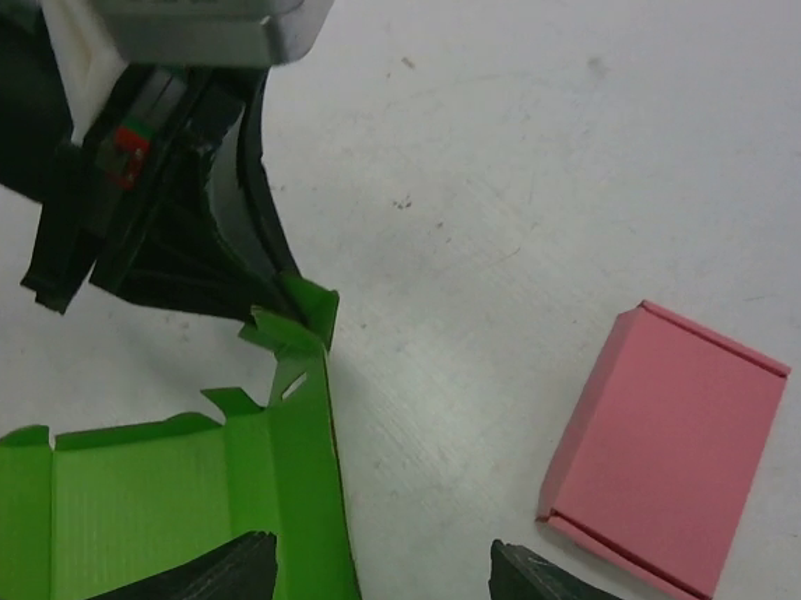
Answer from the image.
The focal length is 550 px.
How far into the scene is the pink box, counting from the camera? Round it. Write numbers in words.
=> twenty-five centimetres
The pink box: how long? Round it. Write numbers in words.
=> twelve centimetres
